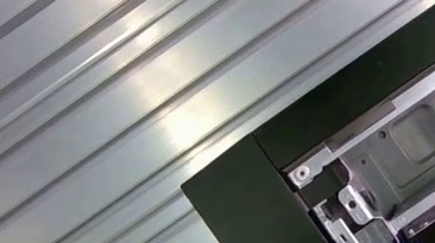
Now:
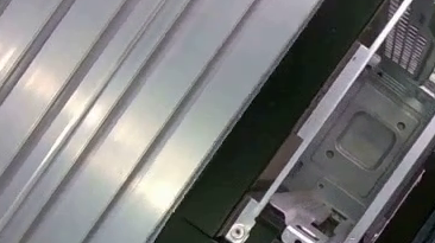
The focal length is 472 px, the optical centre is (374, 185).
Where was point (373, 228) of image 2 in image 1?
[425, 216]
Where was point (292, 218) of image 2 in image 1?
[351, 180]
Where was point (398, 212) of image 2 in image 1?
out of view
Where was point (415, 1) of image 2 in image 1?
out of view
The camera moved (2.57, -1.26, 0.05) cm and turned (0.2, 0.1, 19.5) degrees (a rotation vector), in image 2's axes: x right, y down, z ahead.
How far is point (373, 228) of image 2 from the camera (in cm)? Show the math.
In image 1: (425, 216)
Lens distortion: small
Without the rotation = (425, 216) rotated by (-0.2, -0.1, -19.5) degrees = (432, 199)
Shift in x = 432 - 373 = 59 px
Pixels from centre = 432 - 374 = 58 px
Depth = (focal length * move right - pixels from centre * move ahead) / shift = (472 * 2.57 - 58 * 0.05) / 59 = (1213.04 - 2.9) / 59 = 1210.14 / 59 = 20.5 cm
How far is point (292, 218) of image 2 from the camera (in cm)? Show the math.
In image 1: (351, 180)
Lens distortion: small
Without the rotation = (351, 180) rotated by (-0.2, -0.1, -19.5) degrees = (350, 190)
Shift in x = 350 - 292 = 58 px
Pixels from centre = 350 - 374 = -24 px
Depth = (focal length * move right - pixels from centre * move ahead) / shift = (472 * 2.57 - (-24) * 0.05) / 58 = (1213.04 - (-1.2)) / 58 = 1214.24 / 58 = 20.9 cm
